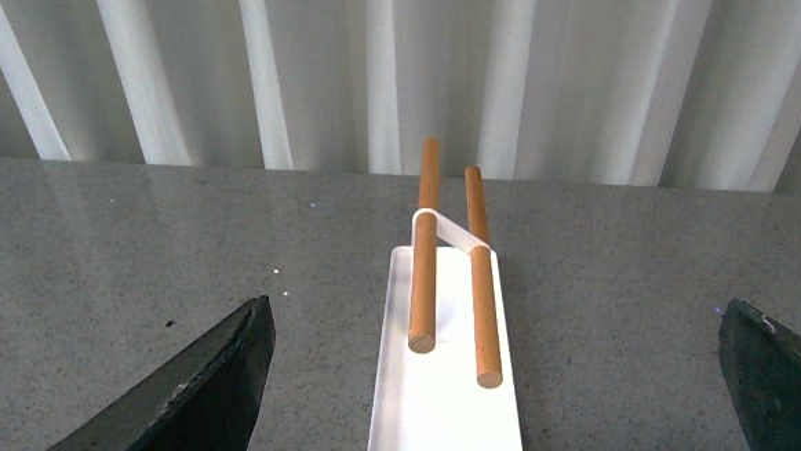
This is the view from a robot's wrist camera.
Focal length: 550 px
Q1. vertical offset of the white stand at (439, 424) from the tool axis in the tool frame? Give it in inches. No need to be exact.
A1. down 11 in

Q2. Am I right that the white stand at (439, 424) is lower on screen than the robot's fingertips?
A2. yes

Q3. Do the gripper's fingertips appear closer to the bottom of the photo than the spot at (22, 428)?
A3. no

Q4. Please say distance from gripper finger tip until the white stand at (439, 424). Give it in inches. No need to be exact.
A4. 13 in

